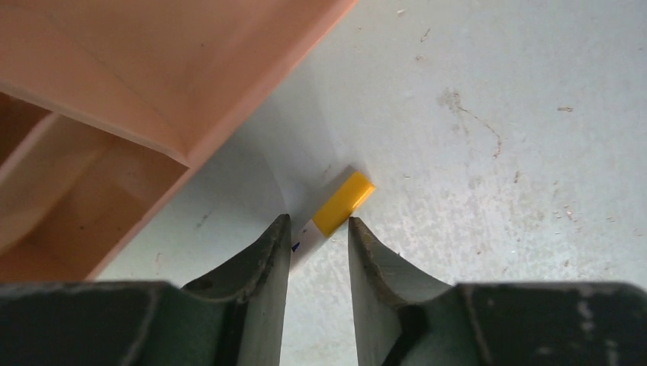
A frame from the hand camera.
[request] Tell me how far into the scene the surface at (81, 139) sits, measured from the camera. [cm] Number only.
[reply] 9.5
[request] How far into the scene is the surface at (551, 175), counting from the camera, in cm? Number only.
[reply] 15.9
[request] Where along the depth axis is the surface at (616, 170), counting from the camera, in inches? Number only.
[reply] 6.4
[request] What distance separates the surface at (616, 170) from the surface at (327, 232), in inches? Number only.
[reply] 5.8
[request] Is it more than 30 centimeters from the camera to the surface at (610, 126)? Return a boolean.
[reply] false
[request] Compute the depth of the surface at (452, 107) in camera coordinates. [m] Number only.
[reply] 0.144
